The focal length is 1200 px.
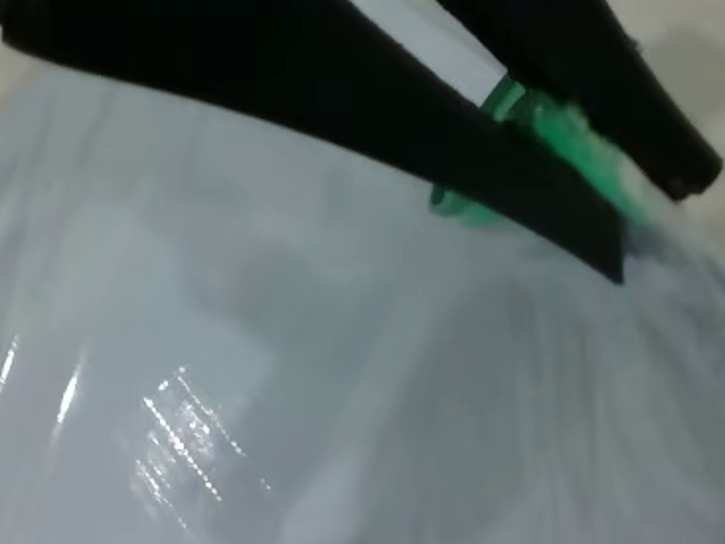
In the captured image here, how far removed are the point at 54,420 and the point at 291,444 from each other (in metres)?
0.058

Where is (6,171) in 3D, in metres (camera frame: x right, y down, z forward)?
(-0.092, -0.026, 0.307)

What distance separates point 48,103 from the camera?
12.43 inches

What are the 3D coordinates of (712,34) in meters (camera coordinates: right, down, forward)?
(0.075, -0.051, 0.267)

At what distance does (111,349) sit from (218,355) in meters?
0.027

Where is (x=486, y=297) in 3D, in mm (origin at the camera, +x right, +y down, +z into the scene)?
(25, 5, 247)

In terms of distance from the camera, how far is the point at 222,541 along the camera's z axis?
241 mm

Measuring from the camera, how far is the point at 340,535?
0.771 ft

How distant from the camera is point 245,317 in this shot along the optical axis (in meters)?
0.264

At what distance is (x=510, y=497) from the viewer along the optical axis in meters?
0.229

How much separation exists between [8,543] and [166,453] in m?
0.041

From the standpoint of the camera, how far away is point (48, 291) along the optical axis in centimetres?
28.5

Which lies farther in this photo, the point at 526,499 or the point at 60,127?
the point at 60,127

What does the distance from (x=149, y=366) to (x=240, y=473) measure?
3.5cm

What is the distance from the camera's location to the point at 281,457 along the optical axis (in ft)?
0.807

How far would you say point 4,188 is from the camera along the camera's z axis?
30.5 cm

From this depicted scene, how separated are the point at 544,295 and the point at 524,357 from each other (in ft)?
0.046

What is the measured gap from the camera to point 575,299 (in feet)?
0.798

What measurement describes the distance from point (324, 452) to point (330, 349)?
0.023m
